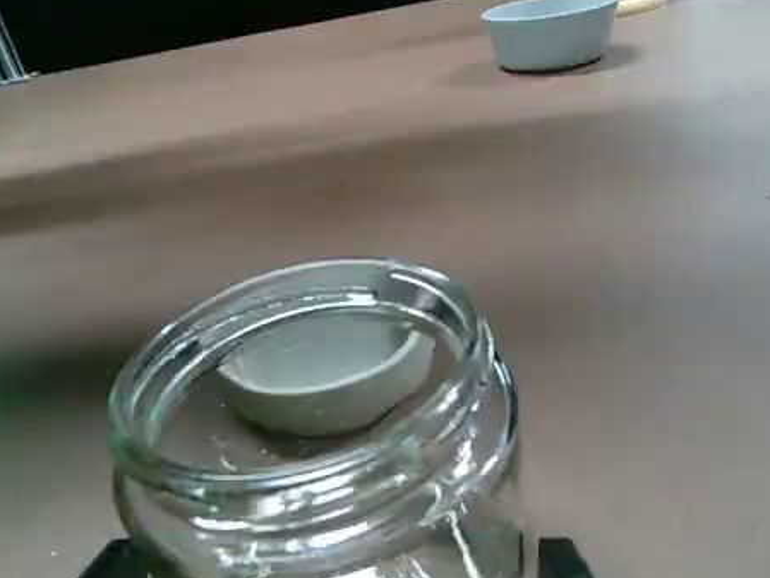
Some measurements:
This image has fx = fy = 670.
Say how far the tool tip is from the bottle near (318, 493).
4.8 centimeters
